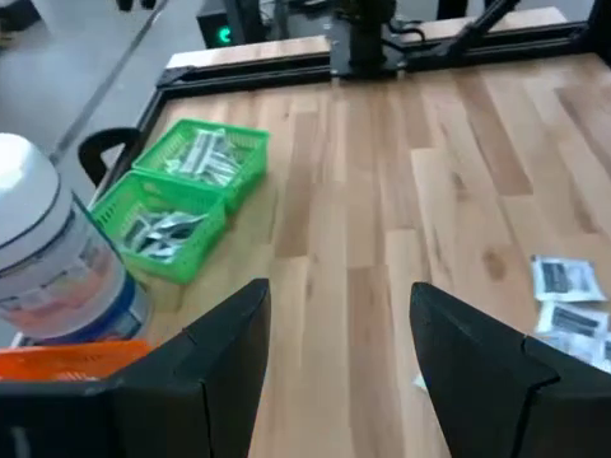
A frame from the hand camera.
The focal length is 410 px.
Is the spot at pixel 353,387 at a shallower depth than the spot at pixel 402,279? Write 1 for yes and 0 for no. 1
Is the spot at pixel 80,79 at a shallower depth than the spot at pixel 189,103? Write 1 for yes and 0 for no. 0
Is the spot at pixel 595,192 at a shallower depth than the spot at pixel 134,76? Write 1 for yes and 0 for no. 1
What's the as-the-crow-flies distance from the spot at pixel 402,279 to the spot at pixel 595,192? 24.9 cm.
